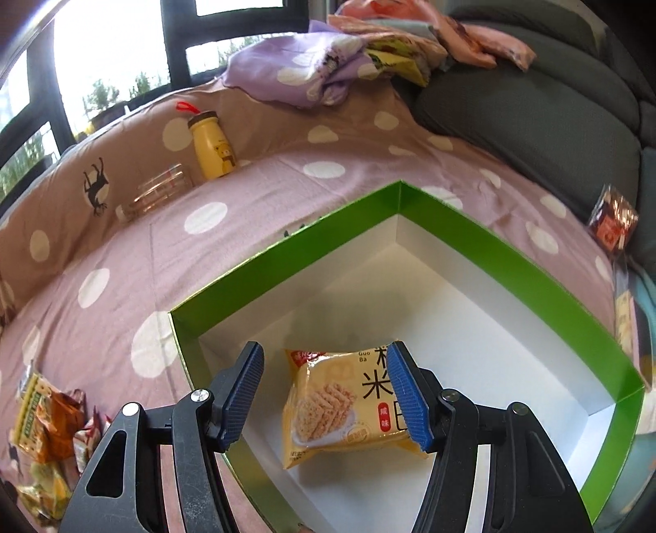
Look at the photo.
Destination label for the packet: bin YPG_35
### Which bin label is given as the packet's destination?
YPG_35

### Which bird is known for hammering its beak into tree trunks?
The woodpecker

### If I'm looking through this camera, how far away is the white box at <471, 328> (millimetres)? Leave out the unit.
183

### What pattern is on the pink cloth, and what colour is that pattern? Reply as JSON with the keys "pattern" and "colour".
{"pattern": "polka dots", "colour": "white"}

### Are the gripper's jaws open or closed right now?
The gripper is open.

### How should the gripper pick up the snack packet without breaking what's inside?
Grip it gently, without squeezing hard

